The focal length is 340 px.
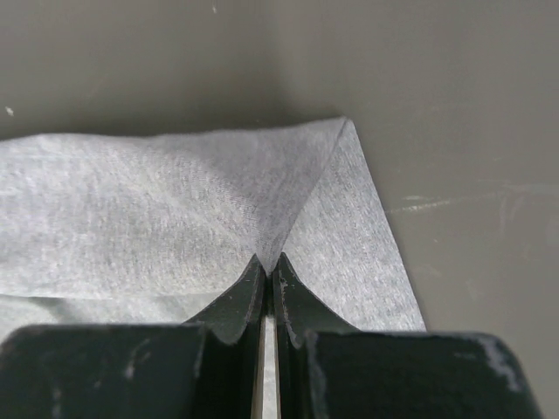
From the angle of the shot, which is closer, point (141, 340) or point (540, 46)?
point (141, 340)

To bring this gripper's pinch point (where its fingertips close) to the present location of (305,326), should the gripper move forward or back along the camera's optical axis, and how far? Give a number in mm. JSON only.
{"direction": "back", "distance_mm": 75}

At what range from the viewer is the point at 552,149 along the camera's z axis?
199 mm

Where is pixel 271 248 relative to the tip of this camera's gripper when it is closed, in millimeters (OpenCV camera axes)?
(-2, 4, 82)

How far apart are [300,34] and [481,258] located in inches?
7.20

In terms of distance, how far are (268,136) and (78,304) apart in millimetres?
201

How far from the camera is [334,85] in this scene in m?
0.21

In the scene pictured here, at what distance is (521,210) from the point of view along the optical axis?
21.1 centimetres

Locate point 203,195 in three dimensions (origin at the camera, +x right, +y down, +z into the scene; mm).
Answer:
(-50, -12, 229)

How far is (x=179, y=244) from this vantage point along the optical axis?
0.24m

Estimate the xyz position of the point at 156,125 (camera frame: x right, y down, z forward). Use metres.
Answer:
(-0.083, -0.059, 0.232)

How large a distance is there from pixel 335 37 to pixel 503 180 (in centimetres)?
13.4

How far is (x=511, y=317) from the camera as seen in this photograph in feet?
0.75

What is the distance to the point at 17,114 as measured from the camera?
0.805ft

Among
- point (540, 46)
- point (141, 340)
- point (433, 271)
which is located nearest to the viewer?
point (141, 340)

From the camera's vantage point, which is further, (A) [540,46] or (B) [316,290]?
(B) [316,290]

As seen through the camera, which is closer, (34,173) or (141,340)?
(141,340)

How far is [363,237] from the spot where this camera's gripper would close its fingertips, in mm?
102

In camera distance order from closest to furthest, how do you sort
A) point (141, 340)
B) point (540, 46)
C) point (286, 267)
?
point (141, 340) → point (286, 267) → point (540, 46)

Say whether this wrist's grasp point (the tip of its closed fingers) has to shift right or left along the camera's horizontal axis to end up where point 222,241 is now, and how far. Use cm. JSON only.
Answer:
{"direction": "left", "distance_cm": 3.6}

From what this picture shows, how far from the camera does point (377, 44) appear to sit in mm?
199

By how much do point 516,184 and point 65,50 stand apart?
305 mm

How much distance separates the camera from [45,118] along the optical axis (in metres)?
0.24

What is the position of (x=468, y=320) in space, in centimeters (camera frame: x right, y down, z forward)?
(13.1, 7.5, 23.5)

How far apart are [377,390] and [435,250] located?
8.55 inches

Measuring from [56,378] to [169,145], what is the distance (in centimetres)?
21.3

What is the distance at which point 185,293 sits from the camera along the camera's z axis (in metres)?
0.25
